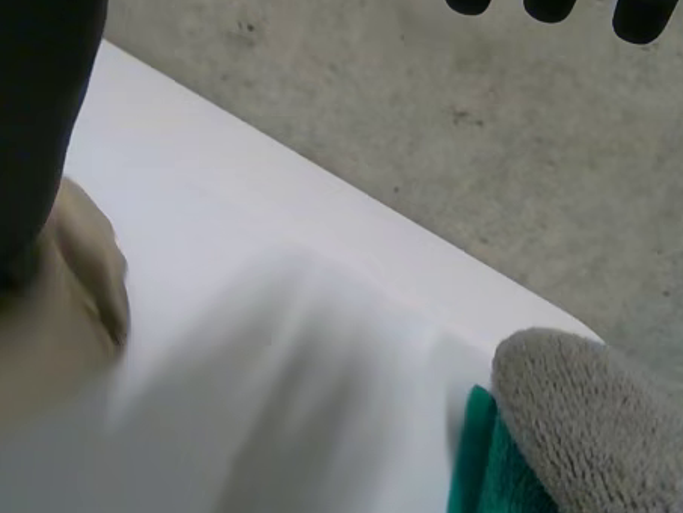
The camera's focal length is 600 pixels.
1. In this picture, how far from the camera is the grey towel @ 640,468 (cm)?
approximately 17.5 cm
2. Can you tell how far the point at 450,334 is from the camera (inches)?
approximately 15.6 in
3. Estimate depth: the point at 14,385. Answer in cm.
approximately 20.3 cm
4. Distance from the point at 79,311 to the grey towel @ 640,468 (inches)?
approximately 8.2 in
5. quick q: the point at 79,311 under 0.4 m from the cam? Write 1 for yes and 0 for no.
1
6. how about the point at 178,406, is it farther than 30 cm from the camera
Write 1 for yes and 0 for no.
0
